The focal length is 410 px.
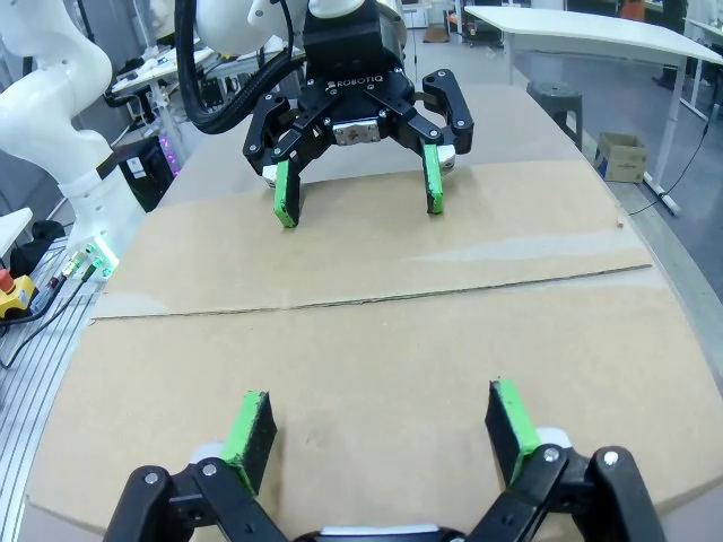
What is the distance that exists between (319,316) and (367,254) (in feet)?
0.16

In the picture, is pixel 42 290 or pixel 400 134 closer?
pixel 400 134

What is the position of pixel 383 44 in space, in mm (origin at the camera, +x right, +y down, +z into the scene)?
(14, -153, 237)

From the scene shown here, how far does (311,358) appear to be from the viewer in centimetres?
18.3

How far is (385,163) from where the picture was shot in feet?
1.66

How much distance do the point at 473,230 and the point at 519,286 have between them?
4.9 centimetres

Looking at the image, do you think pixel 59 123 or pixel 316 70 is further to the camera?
pixel 59 123

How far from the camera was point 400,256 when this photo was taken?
0.22 meters

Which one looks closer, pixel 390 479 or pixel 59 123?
pixel 390 479

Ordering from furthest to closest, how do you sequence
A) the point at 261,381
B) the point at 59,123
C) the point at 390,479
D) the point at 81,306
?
the point at 81,306
the point at 59,123
the point at 261,381
the point at 390,479

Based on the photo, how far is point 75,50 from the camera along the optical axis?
1.529ft

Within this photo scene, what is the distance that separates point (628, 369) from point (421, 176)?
18.7cm

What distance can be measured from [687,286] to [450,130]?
1569 millimetres

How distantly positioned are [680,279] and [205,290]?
169.9cm

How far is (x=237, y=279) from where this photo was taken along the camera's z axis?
0.23m

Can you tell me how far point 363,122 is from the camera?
25.7 cm

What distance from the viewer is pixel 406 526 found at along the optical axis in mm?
122

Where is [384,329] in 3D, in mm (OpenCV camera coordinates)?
(10, 23, 190)

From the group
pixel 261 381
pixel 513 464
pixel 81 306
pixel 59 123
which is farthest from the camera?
pixel 81 306

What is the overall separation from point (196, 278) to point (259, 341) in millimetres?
72

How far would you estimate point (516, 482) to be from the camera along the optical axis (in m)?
0.08

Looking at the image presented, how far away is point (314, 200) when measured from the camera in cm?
27.6

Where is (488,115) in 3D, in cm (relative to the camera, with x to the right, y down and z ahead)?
(19.5, -25.2, 57.8)
